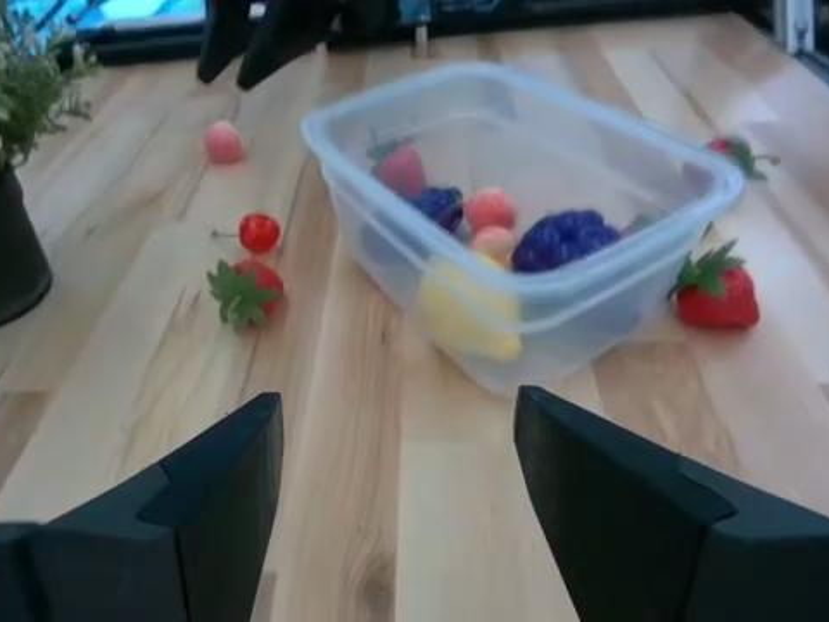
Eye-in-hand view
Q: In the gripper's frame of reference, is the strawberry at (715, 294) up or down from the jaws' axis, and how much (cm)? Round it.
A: down 2 centimetres
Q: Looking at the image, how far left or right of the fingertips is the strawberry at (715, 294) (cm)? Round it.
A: right 16 centimetres
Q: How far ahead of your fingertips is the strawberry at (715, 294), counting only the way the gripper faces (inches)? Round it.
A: about 6 inches
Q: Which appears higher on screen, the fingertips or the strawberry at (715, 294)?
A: the strawberry at (715, 294)
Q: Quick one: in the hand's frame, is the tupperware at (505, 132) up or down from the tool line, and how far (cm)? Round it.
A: up 5 centimetres
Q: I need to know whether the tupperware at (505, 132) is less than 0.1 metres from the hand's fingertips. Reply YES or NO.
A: NO
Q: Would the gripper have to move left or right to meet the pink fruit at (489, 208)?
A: right
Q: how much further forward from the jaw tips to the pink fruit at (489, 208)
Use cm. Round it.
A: about 22 centimetres
